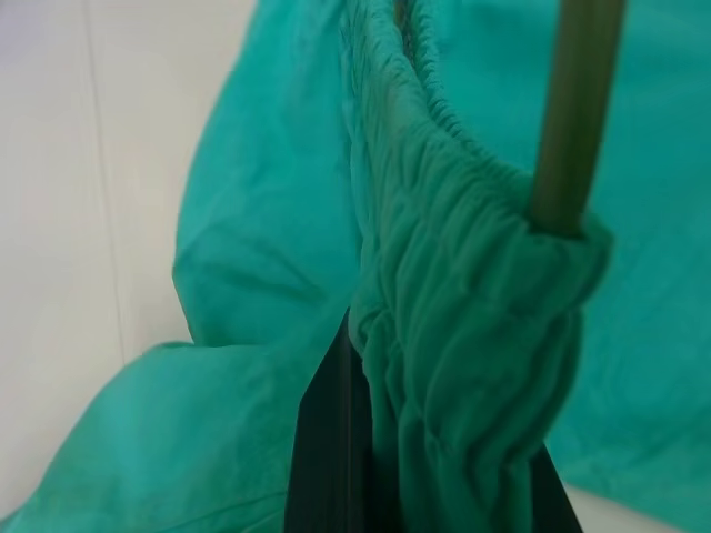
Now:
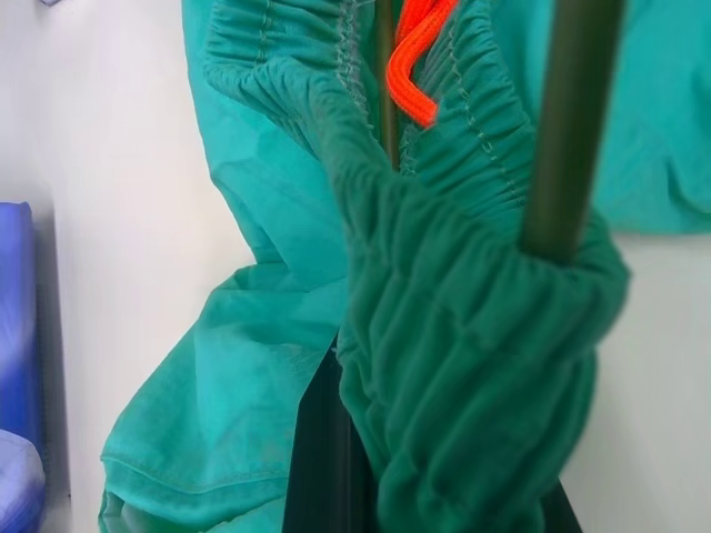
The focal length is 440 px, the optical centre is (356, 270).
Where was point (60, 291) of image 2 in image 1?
out of view
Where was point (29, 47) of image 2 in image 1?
out of view
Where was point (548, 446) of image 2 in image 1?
on the gripper
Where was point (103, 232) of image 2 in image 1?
out of view
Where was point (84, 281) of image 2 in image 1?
out of view
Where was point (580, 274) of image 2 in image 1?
on the gripper
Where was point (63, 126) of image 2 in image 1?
out of view
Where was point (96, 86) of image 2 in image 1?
out of view
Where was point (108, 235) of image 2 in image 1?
out of view
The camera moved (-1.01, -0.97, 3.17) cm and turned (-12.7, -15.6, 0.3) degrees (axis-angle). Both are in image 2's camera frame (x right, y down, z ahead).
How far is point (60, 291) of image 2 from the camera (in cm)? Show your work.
Same point in image 1: out of view, so can't triangulate
Depth by eye ~ 34.2 cm
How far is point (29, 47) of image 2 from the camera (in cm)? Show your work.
Same point in image 1: out of view, so can't triangulate
Depth by eye ~ 38.5 cm
